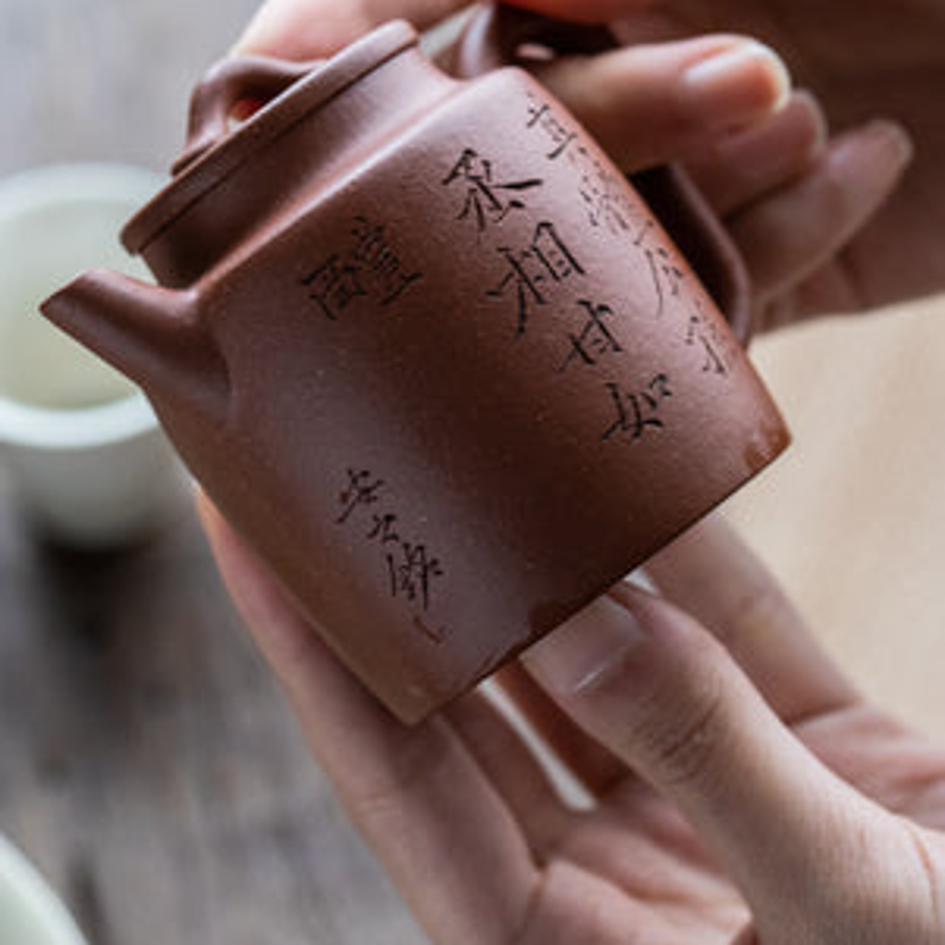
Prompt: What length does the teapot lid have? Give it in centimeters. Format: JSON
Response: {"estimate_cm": 4.9}

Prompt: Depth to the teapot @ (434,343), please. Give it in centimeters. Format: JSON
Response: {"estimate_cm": 40.3}

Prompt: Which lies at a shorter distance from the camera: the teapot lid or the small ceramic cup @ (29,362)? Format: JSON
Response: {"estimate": "teapot lid"}

